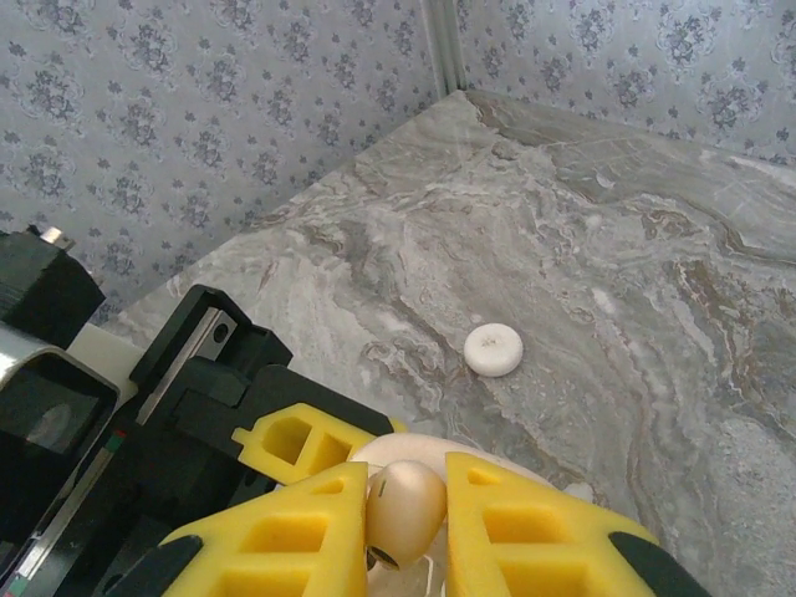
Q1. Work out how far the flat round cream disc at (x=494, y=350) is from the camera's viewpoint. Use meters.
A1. 0.403

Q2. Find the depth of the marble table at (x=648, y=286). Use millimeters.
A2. 433

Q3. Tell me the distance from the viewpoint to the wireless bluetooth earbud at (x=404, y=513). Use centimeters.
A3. 8.1

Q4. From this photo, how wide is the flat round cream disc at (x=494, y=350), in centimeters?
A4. 4.9

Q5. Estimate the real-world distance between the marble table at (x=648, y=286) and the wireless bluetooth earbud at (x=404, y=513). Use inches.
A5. 16.5

